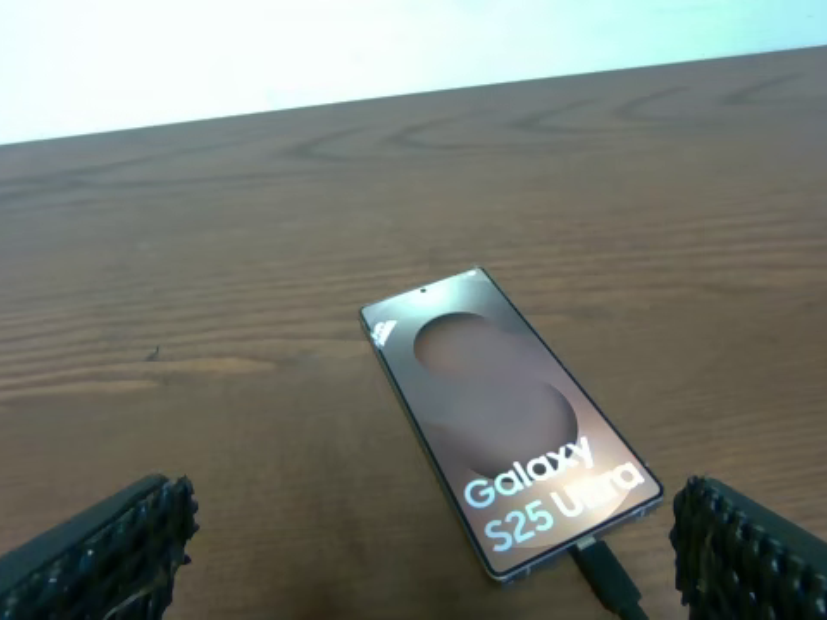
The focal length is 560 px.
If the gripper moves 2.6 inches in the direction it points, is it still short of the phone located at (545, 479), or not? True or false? true
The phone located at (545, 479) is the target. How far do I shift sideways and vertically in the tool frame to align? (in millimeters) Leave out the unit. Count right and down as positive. (46, 89)
